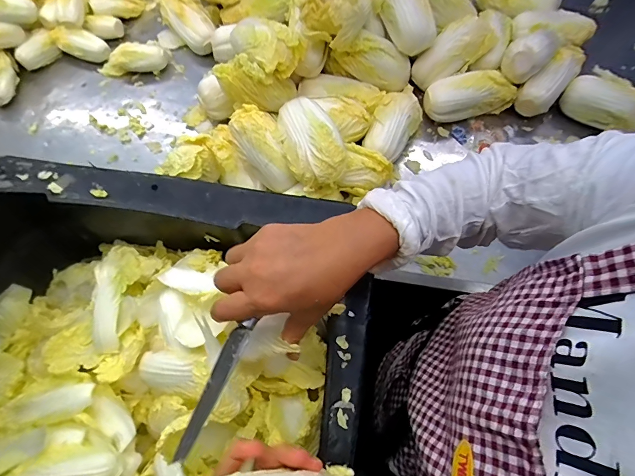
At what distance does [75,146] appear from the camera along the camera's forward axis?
681mm

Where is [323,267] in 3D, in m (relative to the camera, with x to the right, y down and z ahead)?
(0.005, 0.024, 0.296)

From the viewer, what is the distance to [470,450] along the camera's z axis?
0.841ft

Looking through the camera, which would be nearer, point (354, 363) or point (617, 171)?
point (617, 171)

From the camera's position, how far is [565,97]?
58.7 centimetres

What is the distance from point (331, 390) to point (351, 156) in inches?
13.46

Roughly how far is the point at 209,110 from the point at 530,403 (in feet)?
2.031

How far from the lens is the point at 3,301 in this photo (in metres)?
0.516

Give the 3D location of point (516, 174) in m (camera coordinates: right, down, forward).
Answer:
(0.173, -0.055, 0.317)

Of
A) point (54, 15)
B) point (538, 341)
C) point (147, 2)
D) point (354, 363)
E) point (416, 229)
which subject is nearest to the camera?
point (538, 341)

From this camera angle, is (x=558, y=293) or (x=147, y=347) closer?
(x=558, y=293)

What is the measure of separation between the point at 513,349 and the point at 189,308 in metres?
0.335

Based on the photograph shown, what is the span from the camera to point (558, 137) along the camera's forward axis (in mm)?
627

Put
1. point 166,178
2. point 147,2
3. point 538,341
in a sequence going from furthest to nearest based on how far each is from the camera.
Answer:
point 147,2 → point 166,178 → point 538,341

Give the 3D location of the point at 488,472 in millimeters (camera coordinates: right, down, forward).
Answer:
(113, 155, 241)

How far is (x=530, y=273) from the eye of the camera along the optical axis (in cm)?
29.7

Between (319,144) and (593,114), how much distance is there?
1.471 ft

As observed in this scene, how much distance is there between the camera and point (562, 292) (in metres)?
0.248

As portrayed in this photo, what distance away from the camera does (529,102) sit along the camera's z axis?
59.6cm

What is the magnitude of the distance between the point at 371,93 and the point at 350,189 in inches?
7.04

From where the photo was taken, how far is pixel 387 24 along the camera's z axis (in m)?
0.596

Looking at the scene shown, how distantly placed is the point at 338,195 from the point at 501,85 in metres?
0.312
